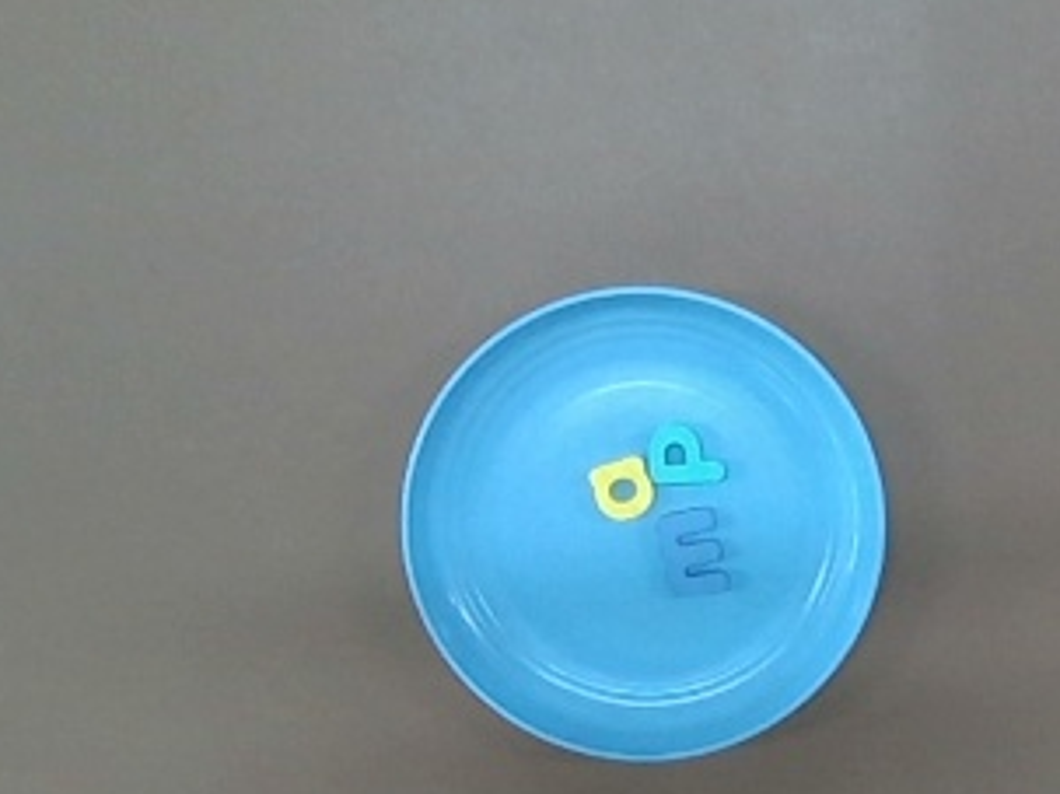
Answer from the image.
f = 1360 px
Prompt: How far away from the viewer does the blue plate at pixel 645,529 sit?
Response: 57.0 cm.

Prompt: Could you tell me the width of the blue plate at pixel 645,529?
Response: 19.5 cm.

